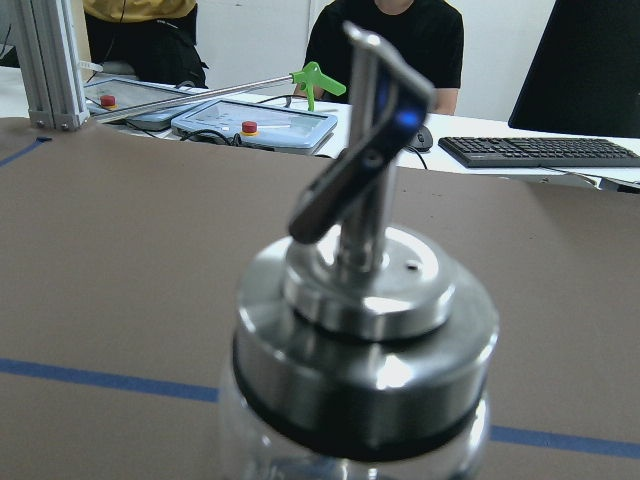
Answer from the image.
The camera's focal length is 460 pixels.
I'd like the distance from the camera to pixel (361, 158). Give it in mm.
76

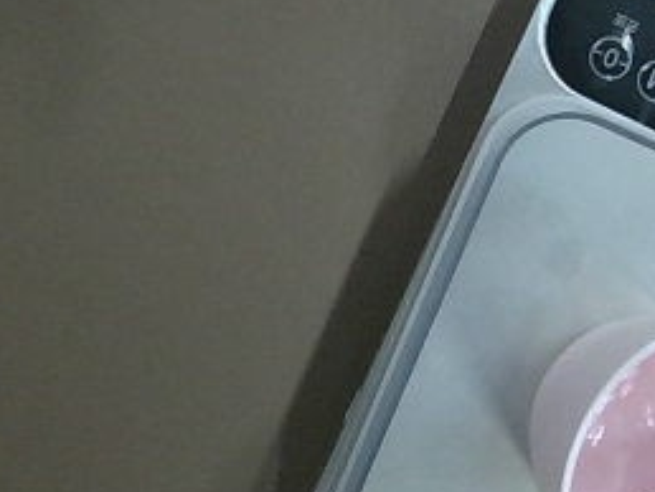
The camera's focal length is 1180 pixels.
I'd like the distance from the camera to pixel (140, 16). Give it in mm.
326

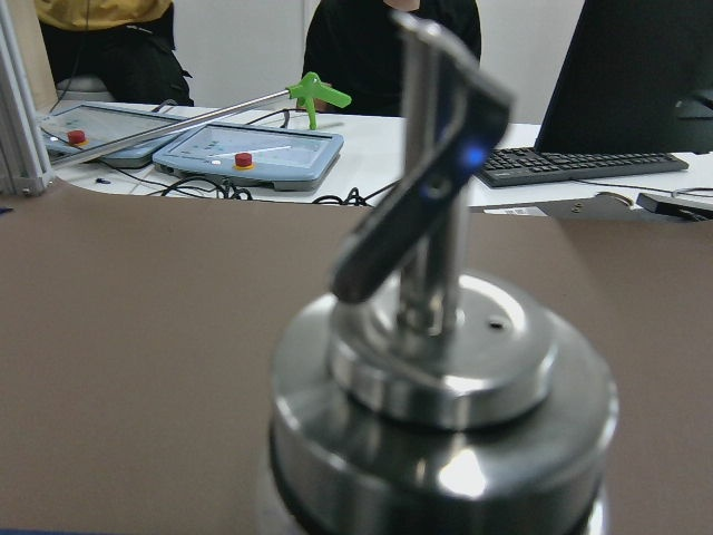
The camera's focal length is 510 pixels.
I'd like the distance from the camera to pixel (586, 49). Give it in mm.
594

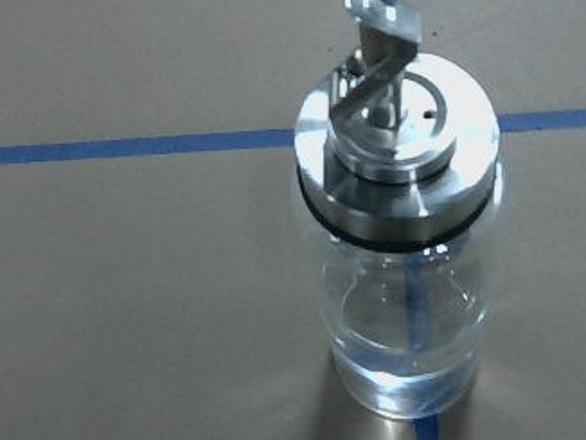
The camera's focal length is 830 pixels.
I'd like the distance from the camera to pixel (123, 17). Give it in mm.
449

